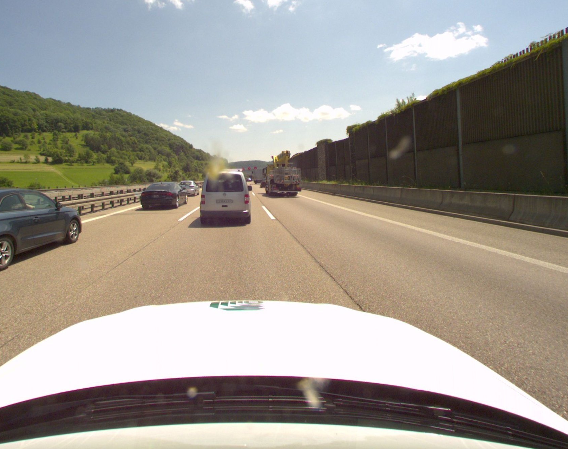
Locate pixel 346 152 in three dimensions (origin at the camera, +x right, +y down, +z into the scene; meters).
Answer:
(6.71, -8.10, 37.39)

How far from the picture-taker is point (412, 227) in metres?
10.6

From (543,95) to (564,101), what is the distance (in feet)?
2.41

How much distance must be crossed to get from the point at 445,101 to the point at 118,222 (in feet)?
53.4

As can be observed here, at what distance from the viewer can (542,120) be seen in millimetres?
12319

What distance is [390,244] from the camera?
787 cm

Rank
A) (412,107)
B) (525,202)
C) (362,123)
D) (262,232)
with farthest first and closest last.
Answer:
(362,123) → (412,107) → (525,202) → (262,232)

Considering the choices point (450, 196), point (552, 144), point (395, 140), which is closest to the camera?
point (552, 144)

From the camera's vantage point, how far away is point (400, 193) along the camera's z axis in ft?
60.1

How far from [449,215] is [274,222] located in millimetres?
6941

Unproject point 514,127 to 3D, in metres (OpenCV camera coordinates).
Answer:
(8.48, -3.68, 13.46)

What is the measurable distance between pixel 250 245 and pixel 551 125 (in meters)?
11.2

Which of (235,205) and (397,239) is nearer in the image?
(397,239)

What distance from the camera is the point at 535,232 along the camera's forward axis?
9.85 meters

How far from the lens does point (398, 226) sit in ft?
34.9

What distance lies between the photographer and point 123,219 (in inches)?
484

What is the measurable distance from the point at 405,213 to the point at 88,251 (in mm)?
12104

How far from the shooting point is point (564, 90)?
11479 mm

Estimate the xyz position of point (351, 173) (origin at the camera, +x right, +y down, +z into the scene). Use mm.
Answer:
(5940, -4713, 30990)

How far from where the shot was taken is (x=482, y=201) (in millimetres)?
12571

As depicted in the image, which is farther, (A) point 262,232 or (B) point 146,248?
(A) point 262,232

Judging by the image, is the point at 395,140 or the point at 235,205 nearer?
the point at 235,205

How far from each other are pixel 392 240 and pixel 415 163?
13768 millimetres
